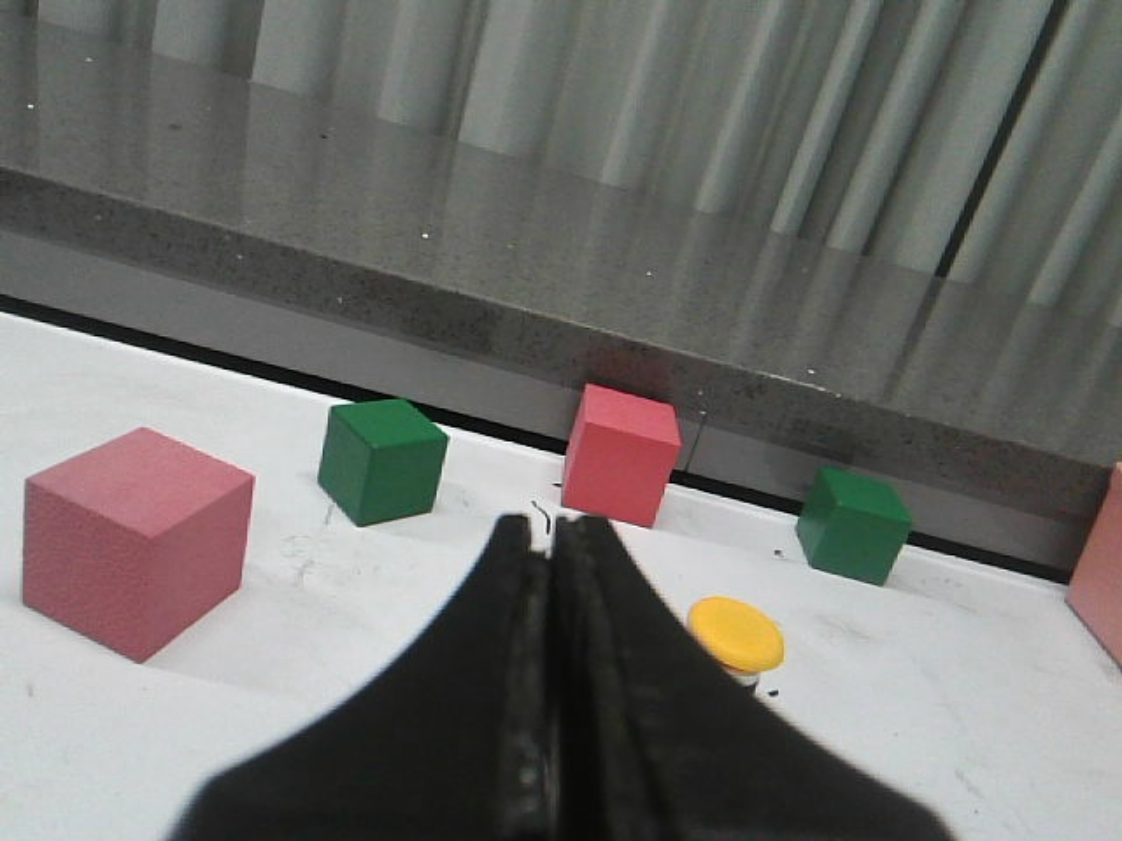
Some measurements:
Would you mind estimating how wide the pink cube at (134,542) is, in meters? 0.094 m, roughly.
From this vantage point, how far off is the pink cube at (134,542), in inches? Somewhere near 12.5 in.
